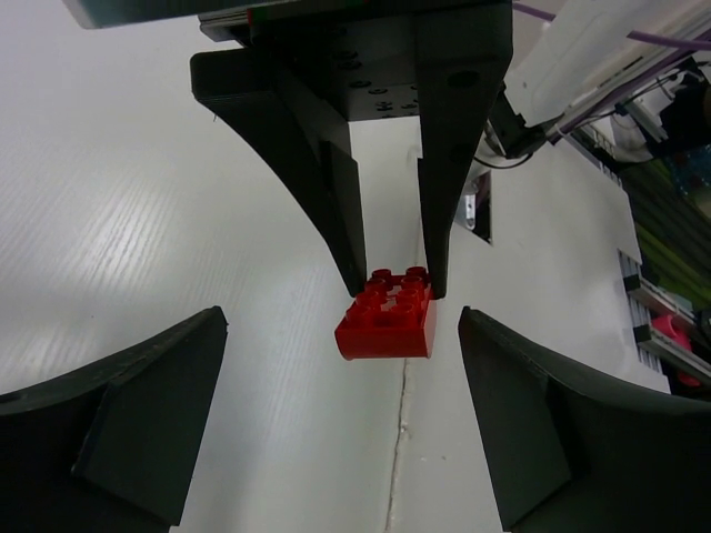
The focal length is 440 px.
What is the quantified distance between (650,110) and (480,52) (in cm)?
150.3

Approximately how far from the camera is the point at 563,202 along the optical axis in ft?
2.67

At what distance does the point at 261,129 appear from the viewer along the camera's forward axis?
12.4 centimetres

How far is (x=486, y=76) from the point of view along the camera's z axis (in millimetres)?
101

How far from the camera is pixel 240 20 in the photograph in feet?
0.35

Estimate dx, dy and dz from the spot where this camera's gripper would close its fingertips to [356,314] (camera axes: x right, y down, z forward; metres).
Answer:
(0.005, -0.001, 0.007)

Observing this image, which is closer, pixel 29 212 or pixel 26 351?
pixel 26 351

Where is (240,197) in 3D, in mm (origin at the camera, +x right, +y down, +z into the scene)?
(-113, -66, 412)

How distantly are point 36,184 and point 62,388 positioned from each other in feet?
1.01

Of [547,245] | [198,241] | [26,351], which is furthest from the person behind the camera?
[547,245]

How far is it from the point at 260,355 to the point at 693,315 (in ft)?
3.18

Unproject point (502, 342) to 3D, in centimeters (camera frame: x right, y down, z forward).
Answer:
(3.6, 1.9, 10.9)

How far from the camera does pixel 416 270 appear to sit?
0.647ft

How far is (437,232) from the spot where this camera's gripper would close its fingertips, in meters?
0.05

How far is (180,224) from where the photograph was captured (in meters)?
0.37

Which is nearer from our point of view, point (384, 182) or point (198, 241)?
point (198, 241)

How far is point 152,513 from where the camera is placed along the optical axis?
98 mm

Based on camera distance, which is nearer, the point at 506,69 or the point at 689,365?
the point at 506,69

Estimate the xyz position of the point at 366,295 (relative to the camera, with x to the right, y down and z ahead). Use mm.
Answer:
(2, 11, 173)

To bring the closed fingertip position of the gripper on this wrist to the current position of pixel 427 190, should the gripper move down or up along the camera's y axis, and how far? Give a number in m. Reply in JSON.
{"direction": "up", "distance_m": 0.044}

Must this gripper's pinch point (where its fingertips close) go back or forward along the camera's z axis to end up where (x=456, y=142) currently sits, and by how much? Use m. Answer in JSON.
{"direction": "back", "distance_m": 0.019}

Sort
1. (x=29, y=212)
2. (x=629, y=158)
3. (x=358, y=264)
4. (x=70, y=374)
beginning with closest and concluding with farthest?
(x=70, y=374) < (x=358, y=264) < (x=29, y=212) < (x=629, y=158)

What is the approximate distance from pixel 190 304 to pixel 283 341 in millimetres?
85

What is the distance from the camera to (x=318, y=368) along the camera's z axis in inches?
15.48

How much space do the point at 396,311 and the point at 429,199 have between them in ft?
0.13

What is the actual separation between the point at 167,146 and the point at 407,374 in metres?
0.32

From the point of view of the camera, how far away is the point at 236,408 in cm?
34.0
